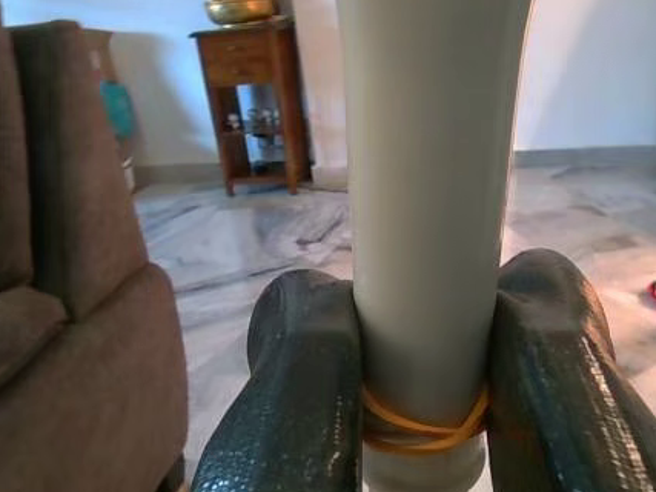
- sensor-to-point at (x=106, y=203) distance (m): 0.988
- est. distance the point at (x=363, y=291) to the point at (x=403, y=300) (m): 0.007
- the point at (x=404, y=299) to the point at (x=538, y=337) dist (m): 0.017
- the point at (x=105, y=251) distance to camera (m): 0.983
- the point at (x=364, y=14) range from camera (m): 0.067
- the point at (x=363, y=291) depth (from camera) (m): 0.084
